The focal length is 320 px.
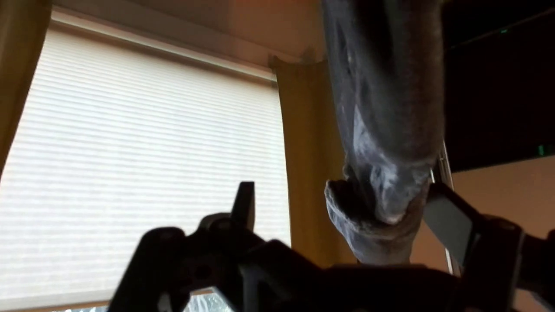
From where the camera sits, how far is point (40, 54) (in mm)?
961

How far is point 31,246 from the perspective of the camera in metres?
0.88

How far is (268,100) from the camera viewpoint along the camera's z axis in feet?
4.86

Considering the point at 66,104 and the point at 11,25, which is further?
the point at 66,104

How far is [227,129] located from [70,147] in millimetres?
550

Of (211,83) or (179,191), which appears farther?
(211,83)

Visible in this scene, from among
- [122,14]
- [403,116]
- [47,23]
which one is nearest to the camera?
[403,116]

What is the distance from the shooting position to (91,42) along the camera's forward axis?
3.804ft

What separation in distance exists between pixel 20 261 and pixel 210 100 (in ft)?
2.67

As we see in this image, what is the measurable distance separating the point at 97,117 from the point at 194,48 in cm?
51.3

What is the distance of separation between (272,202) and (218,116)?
1.381 feet

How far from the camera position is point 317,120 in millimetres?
1492

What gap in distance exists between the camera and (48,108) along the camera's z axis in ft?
3.30

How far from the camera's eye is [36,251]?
2.887ft

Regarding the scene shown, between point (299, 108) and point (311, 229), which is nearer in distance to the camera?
point (311, 229)

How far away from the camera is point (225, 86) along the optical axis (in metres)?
1.40

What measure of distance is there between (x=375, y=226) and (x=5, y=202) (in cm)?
105.1

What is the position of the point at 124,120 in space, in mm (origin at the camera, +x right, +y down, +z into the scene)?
(-548, -130, 1121)

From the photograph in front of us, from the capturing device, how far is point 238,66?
146.0cm

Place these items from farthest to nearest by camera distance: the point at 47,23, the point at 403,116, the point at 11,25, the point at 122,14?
the point at 122,14, the point at 47,23, the point at 11,25, the point at 403,116

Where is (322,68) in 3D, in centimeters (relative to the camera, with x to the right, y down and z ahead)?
(21.4, -44.1, 158.7)

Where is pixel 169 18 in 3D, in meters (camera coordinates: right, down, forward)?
(-0.476, -0.600, 1.377)

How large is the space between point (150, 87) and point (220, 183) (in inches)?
17.97
